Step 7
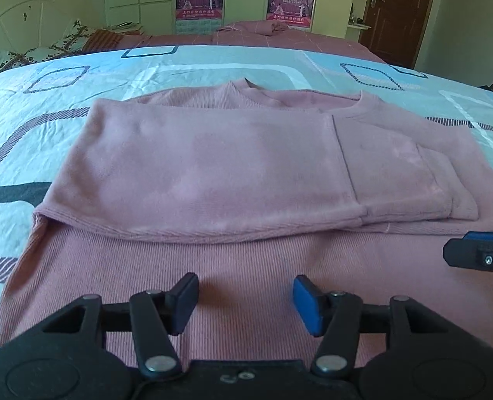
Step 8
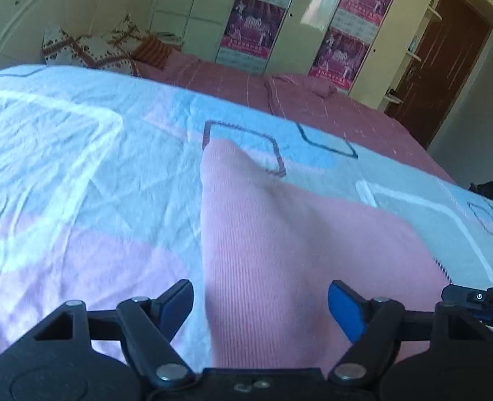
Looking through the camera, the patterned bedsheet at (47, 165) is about 9.1in away.
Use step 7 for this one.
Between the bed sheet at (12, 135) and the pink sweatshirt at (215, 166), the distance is 10.7in.
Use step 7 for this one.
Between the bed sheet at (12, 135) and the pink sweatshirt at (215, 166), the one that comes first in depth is the pink sweatshirt.
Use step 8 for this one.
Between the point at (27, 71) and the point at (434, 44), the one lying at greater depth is the point at (434, 44).
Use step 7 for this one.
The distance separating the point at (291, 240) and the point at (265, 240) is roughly 0.7in.
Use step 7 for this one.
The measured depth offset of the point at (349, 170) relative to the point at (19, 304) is 4.1in.
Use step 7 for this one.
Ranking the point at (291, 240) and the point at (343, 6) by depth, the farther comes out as the point at (343, 6).
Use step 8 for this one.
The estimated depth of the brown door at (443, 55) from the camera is 98.3in.
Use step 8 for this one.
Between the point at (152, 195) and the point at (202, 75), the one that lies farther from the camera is the point at (202, 75).
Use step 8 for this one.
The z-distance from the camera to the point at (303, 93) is 61.0in.
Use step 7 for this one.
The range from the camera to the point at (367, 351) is 5.0in.
